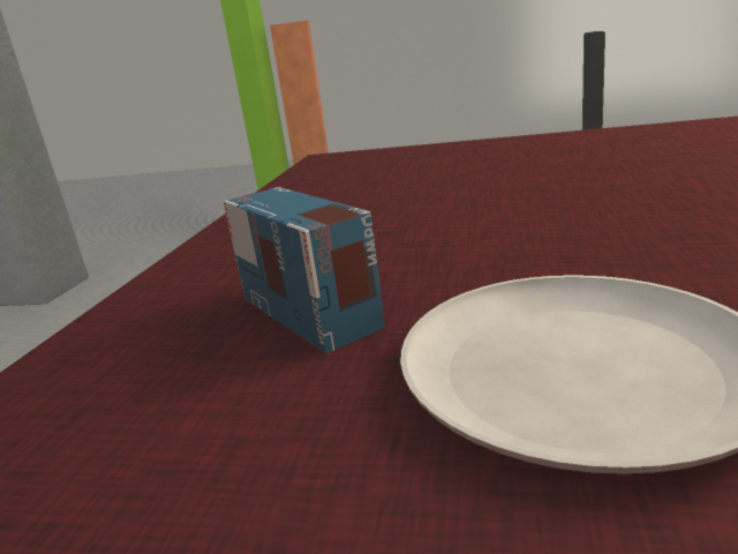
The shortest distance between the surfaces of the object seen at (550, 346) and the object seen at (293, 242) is 30 mm.
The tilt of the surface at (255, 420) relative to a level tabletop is 0 degrees.
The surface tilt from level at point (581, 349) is 0 degrees.
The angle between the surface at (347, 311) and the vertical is 0 degrees.
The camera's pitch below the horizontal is 22 degrees.
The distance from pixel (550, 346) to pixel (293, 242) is 151 mm.
